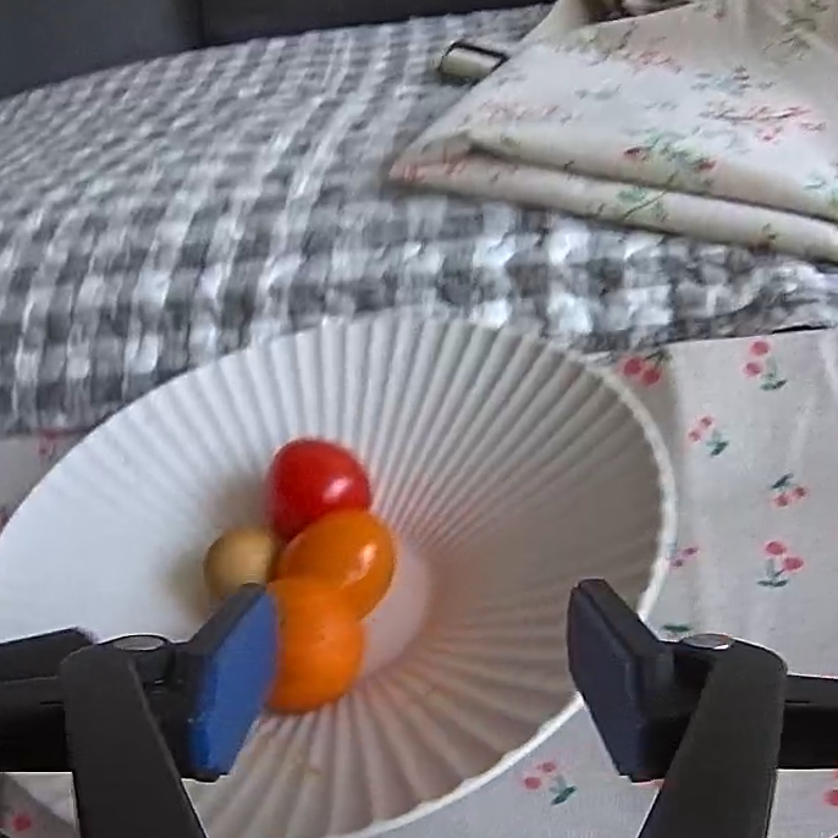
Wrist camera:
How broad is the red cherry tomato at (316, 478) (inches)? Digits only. 1.3
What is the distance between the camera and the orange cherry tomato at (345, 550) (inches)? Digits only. 10.6
